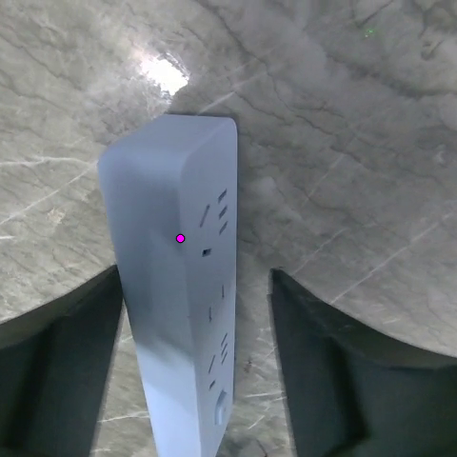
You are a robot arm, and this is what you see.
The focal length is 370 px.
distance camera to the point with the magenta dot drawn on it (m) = 0.103
